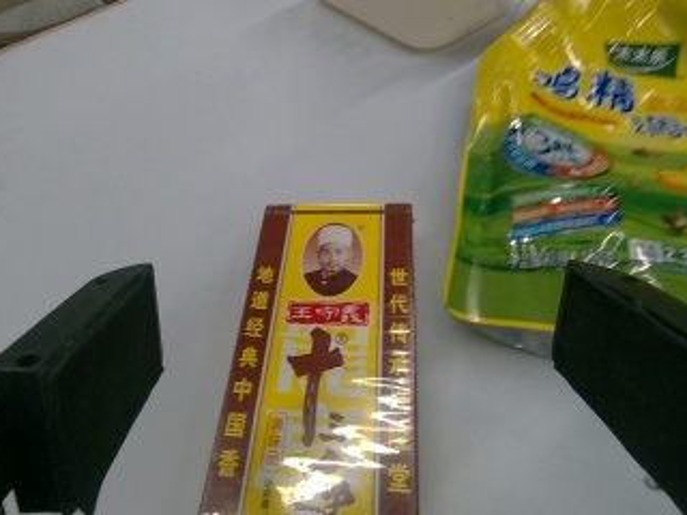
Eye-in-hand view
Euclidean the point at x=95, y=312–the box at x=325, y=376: 0.083 m
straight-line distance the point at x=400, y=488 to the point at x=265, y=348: 0.057 m
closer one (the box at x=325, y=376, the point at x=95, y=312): the point at x=95, y=312
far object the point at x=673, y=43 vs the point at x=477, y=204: the point at x=673, y=43
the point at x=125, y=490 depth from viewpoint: 0.147 m
